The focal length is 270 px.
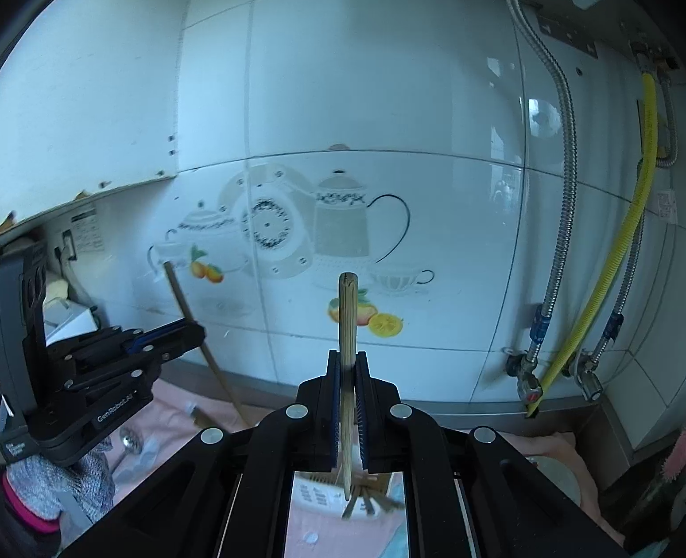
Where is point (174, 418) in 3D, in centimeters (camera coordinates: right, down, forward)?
(-36.5, 29.5, 44.9)

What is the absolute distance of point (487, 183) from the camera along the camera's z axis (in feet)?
0.852

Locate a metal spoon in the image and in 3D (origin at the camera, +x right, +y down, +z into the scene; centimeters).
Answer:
(131, 438), at (-42.4, 31.2, 34.8)

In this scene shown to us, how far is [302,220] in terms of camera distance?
32.1cm

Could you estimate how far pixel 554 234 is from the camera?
0.259 metres

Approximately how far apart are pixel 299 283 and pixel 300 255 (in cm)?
4.0

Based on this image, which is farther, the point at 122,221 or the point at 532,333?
the point at 122,221

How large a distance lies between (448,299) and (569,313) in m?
0.197

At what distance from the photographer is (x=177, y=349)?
16.0 centimetres

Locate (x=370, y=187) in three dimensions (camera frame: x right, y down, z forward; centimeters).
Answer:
(3.0, -10.2, 29.1)

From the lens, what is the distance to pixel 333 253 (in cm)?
33.0

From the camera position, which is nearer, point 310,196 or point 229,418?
point 310,196

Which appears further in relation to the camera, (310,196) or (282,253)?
(282,253)

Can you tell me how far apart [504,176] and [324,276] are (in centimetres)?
25.0

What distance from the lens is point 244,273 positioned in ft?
1.203

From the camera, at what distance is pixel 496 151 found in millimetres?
243

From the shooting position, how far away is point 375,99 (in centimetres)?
25.0

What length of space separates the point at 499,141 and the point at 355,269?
0.232 m
